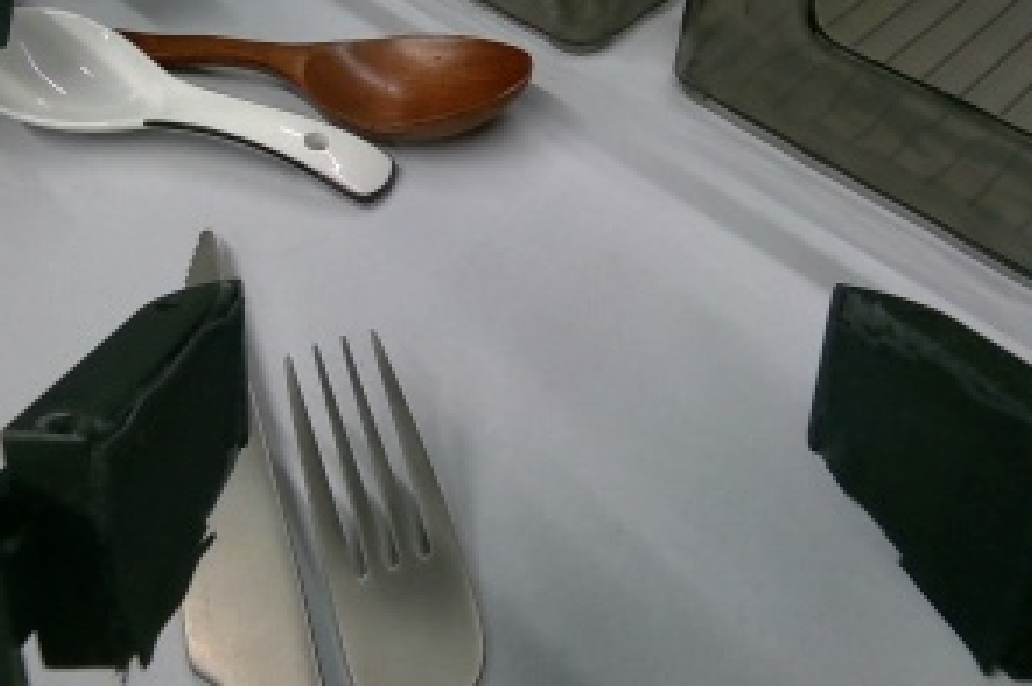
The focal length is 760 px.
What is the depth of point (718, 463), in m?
0.140
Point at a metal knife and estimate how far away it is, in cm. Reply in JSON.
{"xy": [250, 645], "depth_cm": 12.5}
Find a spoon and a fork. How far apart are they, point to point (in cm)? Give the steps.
Spoon: pixel (64, 82), depth ≈ 21.9 cm
Fork: pixel (407, 610), depth ≈ 12.7 cm
Gap in the image plane ≈ 15.3 cm
Depth gap = 21.9 - 12.7 = 9.2 cm
Total distance = √(gap in the image plane² + depth gap²) = √(15.3² + 9.2²) = 17.9 cm
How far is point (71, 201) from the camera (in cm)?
20.2
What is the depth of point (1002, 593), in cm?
6.6
